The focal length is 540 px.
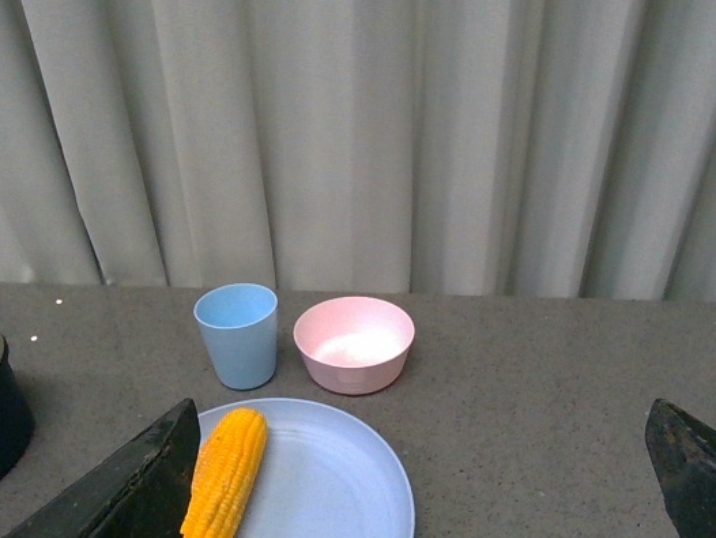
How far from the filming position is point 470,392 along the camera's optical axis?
519 millimetres

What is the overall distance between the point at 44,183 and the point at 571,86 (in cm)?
60.7

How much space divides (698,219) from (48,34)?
0.744 meters

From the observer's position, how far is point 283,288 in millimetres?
717

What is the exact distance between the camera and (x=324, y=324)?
58.1cm

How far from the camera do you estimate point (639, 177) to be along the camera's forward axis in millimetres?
622

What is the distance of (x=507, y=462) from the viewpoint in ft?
1.443

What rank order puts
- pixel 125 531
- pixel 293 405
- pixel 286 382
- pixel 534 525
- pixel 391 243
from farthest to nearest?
pixel 391 243, pixel 286 382, pixel 293 405, pixel 534 525, pixel 125 531

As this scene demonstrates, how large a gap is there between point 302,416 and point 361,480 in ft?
0.262

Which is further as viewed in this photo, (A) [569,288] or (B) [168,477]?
(A) [569,288]

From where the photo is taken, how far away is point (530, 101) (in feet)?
1.982

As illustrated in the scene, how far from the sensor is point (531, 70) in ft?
1.923

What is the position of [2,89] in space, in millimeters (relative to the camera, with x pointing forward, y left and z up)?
(587, 379, 191)

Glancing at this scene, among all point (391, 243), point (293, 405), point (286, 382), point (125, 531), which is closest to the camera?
point (125, 531)

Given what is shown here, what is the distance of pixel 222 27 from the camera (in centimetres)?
54.9

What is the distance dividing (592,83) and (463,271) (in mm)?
254

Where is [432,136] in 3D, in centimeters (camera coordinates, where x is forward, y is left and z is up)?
(61.8, -8.4, 14.9)

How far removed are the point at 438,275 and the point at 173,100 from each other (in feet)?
1.218

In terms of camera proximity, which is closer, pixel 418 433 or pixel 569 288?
pixel 418 433

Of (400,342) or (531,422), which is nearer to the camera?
(531,422)

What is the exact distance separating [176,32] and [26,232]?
0.330m

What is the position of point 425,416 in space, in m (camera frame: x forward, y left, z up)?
(0.492, -0.062, -0.135)

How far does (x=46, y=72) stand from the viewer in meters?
0.563
